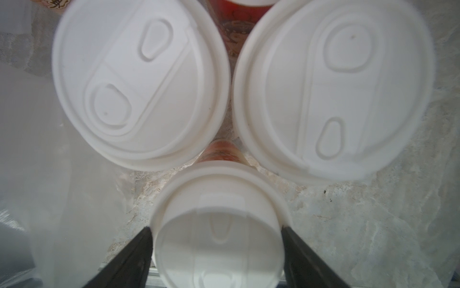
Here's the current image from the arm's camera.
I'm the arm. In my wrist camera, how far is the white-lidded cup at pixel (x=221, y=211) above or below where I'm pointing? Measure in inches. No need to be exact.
1 inch up.
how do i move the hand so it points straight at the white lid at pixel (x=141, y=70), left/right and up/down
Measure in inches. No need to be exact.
1 inch to the left and 3 inches up, roughly.
